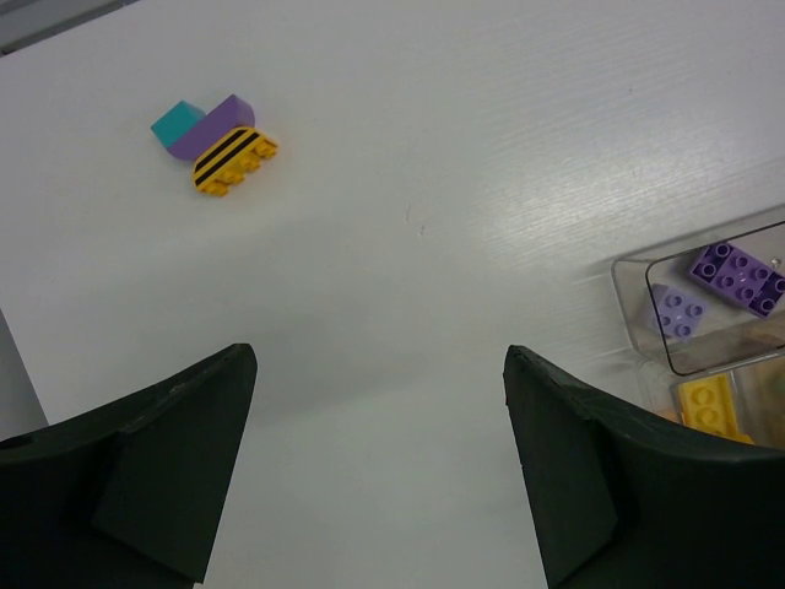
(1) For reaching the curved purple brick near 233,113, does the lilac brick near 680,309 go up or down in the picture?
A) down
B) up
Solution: B) up
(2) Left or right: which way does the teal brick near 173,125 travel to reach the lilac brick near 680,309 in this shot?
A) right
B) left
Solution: A) right
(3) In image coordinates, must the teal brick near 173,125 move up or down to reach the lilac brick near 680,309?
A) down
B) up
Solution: A) down
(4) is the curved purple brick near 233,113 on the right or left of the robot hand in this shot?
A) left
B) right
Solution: A) left
